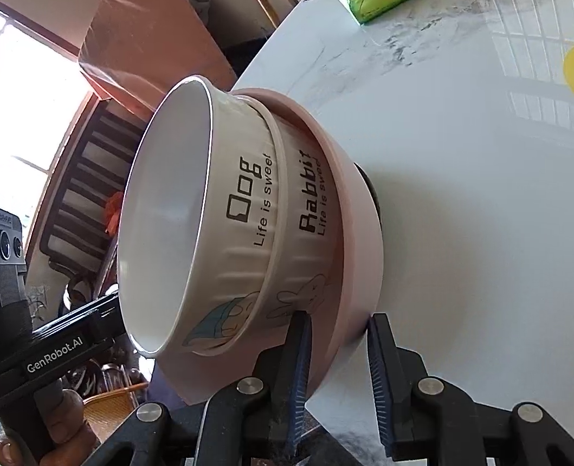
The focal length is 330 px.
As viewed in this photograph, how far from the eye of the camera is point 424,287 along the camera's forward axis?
0.214 metres

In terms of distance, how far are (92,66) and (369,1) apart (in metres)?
2.108

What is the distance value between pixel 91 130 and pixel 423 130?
2709 millimetres

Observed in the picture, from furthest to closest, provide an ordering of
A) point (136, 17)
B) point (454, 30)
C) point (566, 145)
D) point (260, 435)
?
point (136, 17), point (454, 30), point (566, 145), point (260, 435)

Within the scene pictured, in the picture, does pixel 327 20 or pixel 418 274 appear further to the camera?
pixel 327 20

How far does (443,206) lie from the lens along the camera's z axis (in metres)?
0.224

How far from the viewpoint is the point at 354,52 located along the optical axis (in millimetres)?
368

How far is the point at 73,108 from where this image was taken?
2.225 m

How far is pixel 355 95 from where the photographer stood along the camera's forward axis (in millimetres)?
335

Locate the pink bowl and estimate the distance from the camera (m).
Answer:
(361,259), 0.107 m

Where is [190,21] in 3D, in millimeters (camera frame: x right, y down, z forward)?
(-644, -1289, 1704)

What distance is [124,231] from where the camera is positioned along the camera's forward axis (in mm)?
166

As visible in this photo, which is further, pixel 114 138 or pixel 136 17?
pixel 114 138

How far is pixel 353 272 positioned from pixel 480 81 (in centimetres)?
24.2

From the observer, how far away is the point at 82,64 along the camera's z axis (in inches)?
67.92

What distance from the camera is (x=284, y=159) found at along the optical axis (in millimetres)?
110

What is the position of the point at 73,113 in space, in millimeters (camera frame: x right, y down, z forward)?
(-1818, -975, 2246)

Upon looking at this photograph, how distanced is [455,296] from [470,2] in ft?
1.067
